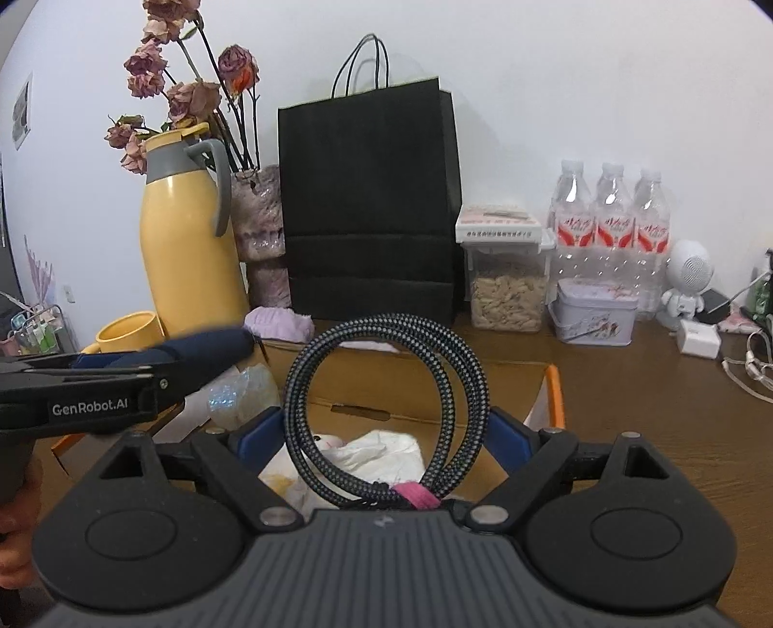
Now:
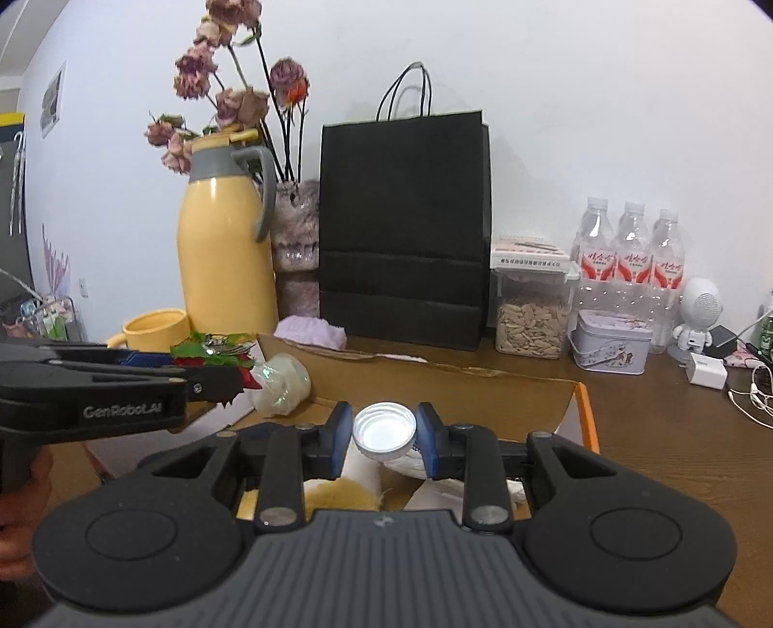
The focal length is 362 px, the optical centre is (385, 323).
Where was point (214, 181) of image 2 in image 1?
[170, 179]
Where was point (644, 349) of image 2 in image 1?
[630, 319]
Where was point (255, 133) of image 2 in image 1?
[205, 126]
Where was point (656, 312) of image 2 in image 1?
[642, 277]
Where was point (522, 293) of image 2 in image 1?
[496, 265]
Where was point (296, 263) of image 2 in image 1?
[263, 251]
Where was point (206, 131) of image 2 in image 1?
[164, 127]
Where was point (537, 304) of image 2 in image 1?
[512, 276]
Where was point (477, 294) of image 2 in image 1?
[447, 270]
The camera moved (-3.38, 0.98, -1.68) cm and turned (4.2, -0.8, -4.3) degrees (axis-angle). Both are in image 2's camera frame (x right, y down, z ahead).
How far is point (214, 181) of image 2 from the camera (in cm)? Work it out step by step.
Match in image 1: (170, 179)
Lens distortion: too large to triangulate
Estimated depth ≈ 41.0 cm
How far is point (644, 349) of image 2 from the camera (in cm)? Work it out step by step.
Match in image 1: (630, 319)
Lens distortion: too large to triangulate
Estimated depth ≈ 38.8 cm
